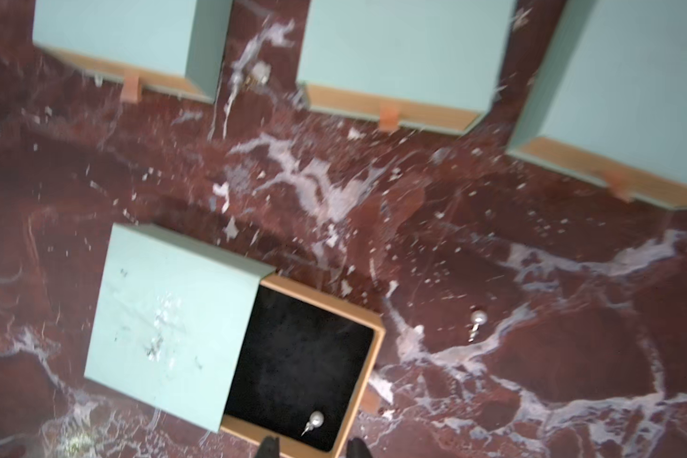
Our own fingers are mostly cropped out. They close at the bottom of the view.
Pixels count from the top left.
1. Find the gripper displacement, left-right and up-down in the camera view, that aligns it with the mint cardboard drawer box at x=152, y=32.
left 83 mm; up 117 mm
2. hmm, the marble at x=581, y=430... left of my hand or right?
right
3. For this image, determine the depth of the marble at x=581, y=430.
191 mm
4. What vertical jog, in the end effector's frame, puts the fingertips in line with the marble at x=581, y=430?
down 78 mm
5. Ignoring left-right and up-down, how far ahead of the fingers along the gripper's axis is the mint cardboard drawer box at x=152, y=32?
134 mm
